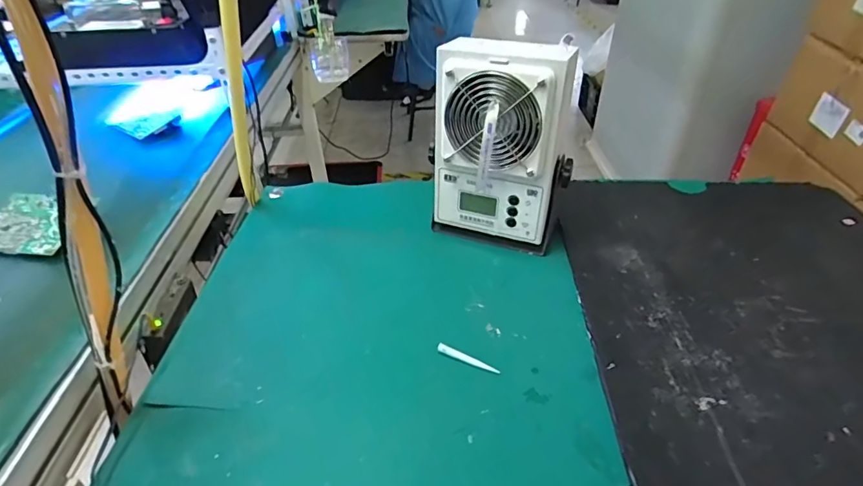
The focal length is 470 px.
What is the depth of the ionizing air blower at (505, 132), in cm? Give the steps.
Opposite edges: (505, 40), (505, 240)
Actual size ≈ 25.0 cm
Size in the image = 240 - 40 = 200 px
Depth = focal length · actual size / size in the image = 470 · 25.0 / 200 = 58.8 cm
